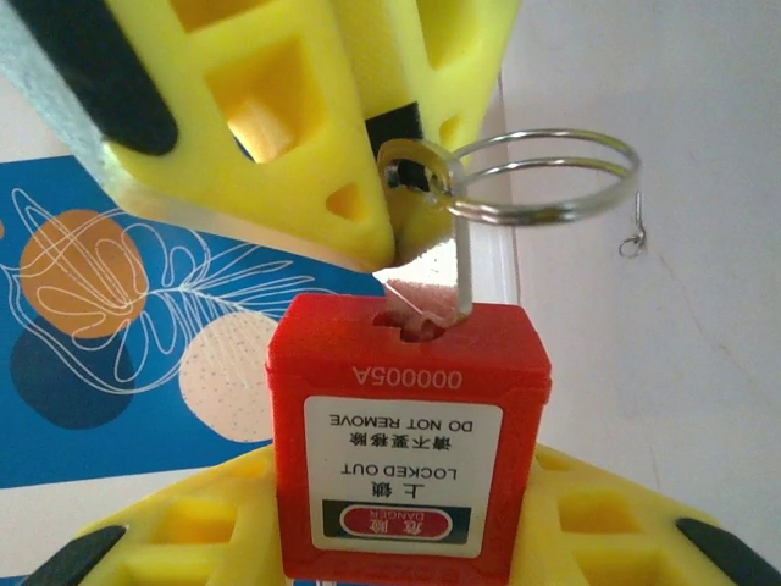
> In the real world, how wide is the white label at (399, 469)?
Around 2.7 cm, I'd say.
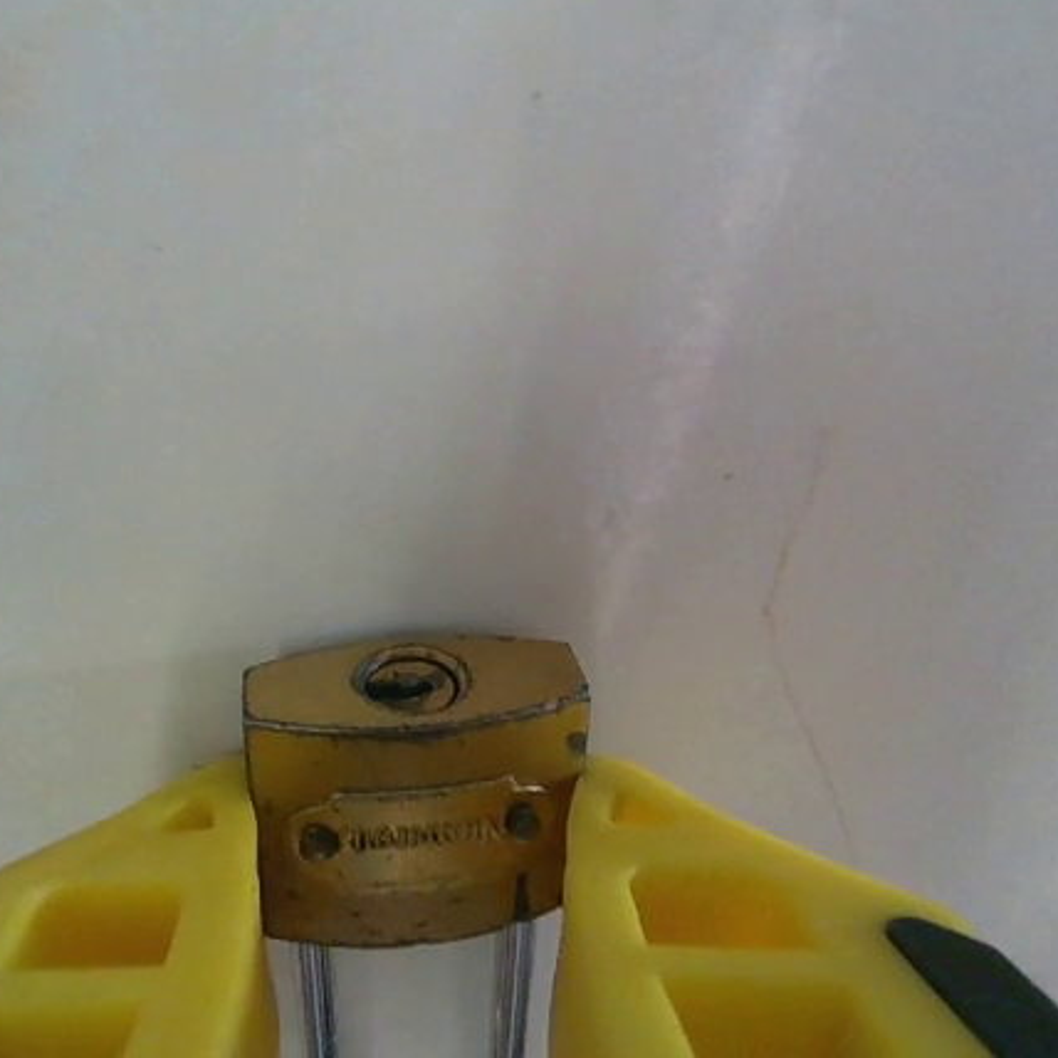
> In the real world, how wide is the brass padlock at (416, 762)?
Around 2.8 cm, I'd say.
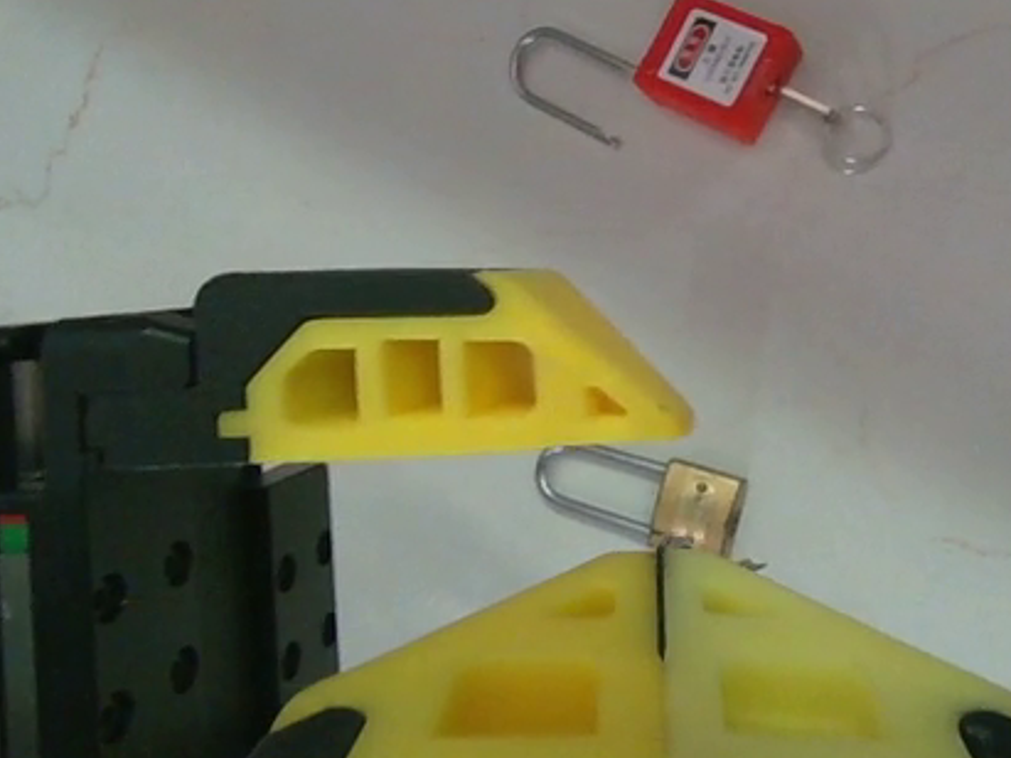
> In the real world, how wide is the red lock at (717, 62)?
Around 4.7 cm, I'd say.
